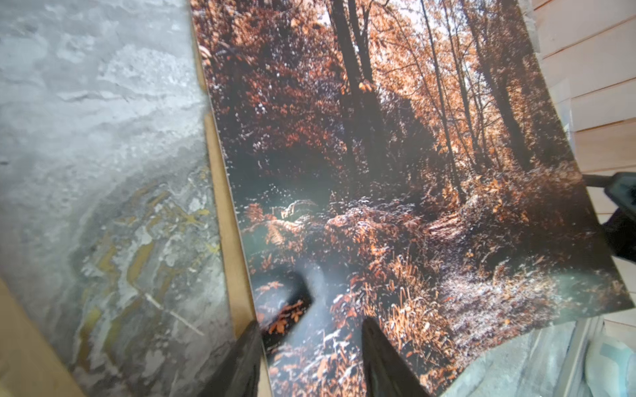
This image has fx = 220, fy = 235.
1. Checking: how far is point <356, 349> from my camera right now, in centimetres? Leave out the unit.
12.1
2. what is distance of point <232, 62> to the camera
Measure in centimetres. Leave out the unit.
9.5
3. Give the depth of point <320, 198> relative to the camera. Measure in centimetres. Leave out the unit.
11.4
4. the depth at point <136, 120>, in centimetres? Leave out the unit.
8.2
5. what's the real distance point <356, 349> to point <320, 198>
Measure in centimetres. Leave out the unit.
7.9
